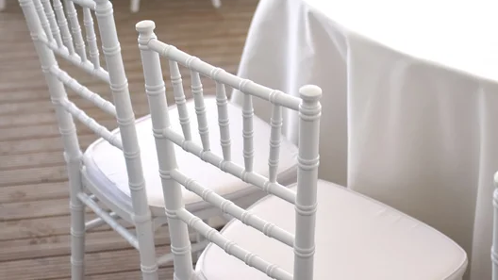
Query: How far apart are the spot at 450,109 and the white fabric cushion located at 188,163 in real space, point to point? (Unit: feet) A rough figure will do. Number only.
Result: 2
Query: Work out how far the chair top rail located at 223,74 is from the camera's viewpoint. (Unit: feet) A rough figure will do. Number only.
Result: 6
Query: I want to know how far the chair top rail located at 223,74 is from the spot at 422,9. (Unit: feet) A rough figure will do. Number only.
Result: 2
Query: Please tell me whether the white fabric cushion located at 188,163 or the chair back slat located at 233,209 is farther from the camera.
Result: white fabric cushion
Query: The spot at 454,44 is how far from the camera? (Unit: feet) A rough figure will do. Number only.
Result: 7
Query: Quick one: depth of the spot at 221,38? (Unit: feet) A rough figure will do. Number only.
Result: 14
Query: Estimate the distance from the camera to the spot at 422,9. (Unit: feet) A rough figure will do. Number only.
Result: 8
